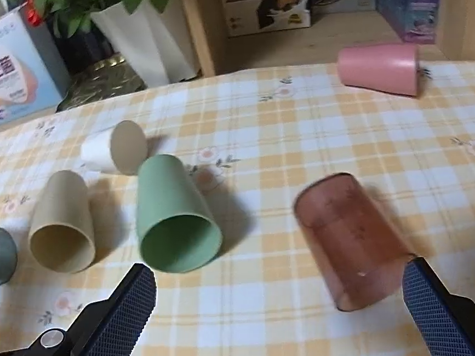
For the translucent brown cup at (359, 253), the width is 2.4in.
The range from the camera to the pink cup at (383, 68) is 15.8in.
